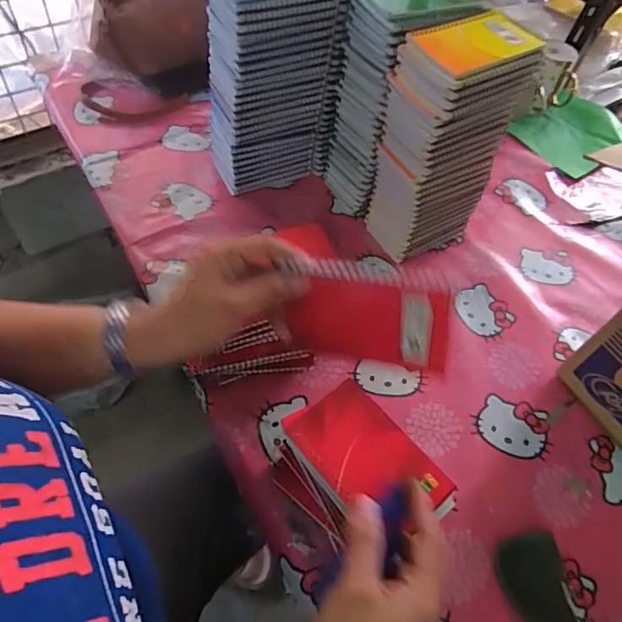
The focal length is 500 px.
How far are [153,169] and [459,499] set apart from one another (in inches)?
24.86

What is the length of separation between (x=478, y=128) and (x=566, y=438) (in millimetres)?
376

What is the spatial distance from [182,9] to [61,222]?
1.763 feet

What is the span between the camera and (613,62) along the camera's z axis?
117.2cm

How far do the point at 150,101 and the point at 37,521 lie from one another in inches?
30.89

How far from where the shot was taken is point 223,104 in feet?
2.150

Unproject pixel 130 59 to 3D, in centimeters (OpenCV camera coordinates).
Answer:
(-31.2, -43.4, 86.0)

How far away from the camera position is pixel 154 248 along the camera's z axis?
689 millimetres

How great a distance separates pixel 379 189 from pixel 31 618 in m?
0.621

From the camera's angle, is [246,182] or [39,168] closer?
[246,182]

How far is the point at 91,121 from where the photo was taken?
32.75 inches

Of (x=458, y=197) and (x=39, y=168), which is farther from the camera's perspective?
(x=39, y=168)

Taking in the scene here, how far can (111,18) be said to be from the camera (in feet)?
2.637

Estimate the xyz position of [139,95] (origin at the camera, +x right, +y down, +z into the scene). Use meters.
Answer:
(-0.297, -0.375, 0.866)

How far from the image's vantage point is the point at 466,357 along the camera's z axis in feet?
2.103

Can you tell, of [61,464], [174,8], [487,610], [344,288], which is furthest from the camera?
[174,8]

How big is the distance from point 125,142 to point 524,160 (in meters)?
0.668

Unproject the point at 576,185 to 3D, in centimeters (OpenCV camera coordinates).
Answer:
(44.5, -21.0, 83.4)

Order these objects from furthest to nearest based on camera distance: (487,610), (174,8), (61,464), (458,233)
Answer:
(174,8), (458,233), (487,610), (61,464)

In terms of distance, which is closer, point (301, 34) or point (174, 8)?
point (301, 34)

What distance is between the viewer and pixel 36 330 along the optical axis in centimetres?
37.7

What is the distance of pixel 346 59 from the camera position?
0.654 meters

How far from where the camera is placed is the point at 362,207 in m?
0.750
